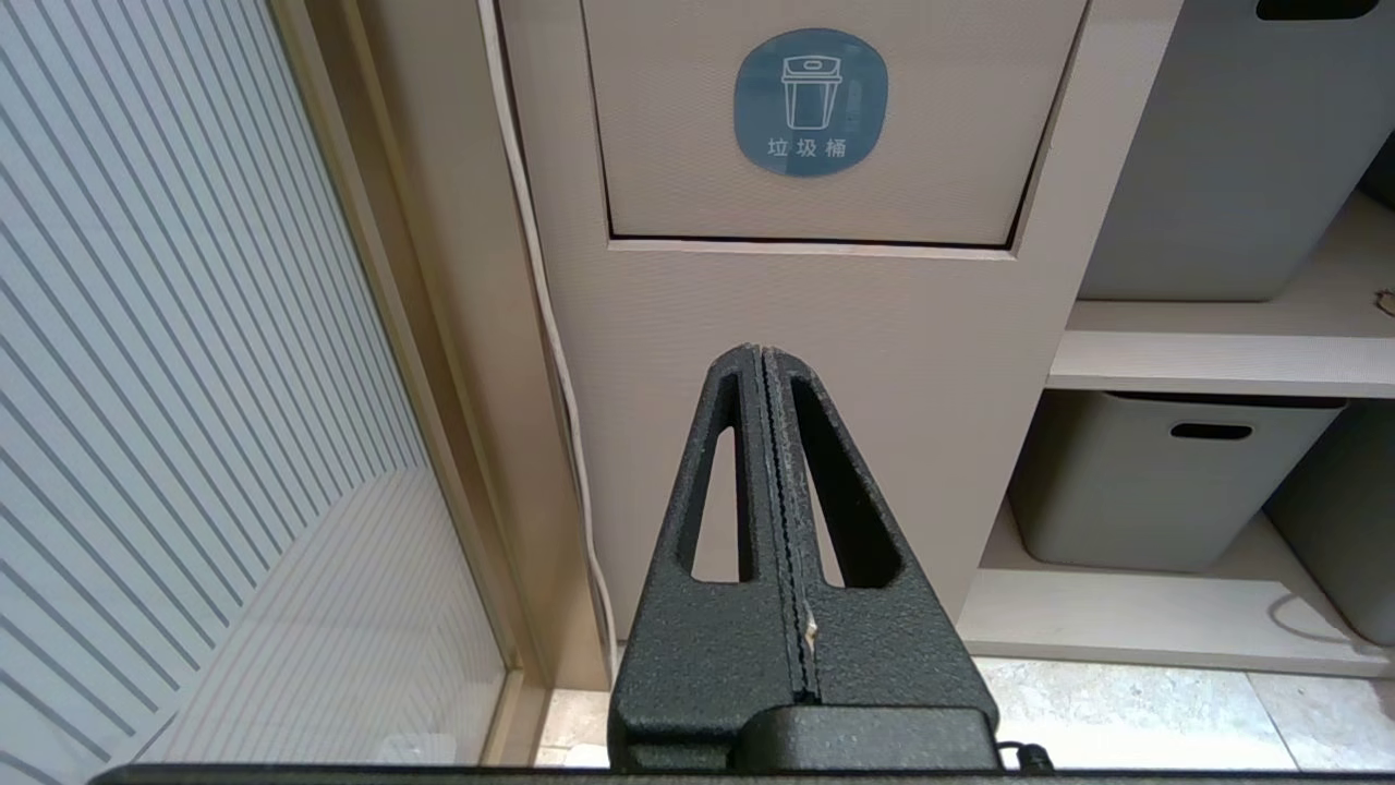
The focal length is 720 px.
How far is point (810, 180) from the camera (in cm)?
51.1
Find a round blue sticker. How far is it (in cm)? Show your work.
Location: (811, 77)
Endpoints: (735, 102), (886, 102)
Apparent span = 886 − 735 = 151 px
True span ≈ 10.0 cm
Depth = focal length × true span ÷ apparent span = 720 × 10.0 ÷ 151 = 47.7 cm
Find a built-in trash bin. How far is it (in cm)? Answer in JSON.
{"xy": [1150, 470], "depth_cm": 80.0}
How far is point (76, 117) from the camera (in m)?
0.249
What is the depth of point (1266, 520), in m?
0.987
